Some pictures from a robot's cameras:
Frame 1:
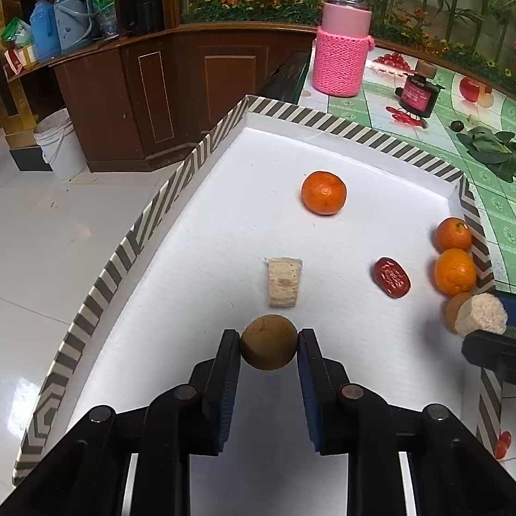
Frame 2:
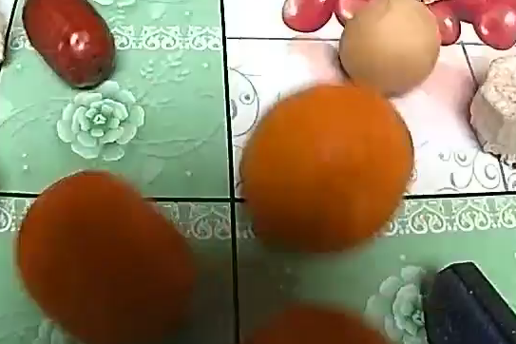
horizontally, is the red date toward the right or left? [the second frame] left
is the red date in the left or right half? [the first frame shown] right
